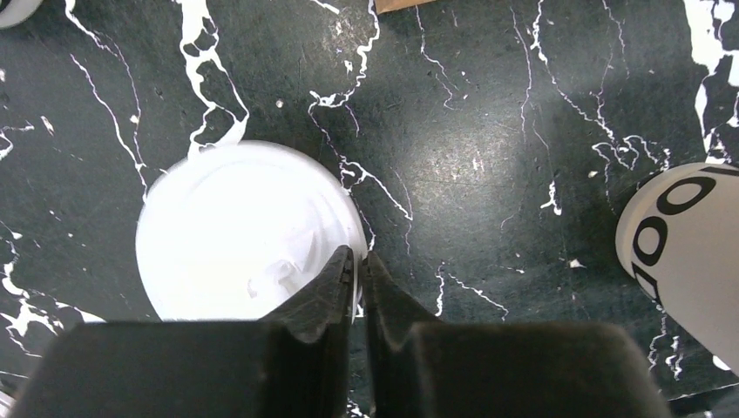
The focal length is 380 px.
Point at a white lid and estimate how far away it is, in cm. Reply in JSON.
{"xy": [250, 217], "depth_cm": 15.2}
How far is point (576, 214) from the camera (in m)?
0.168
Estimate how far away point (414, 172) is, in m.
0.163
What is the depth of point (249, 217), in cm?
15.2
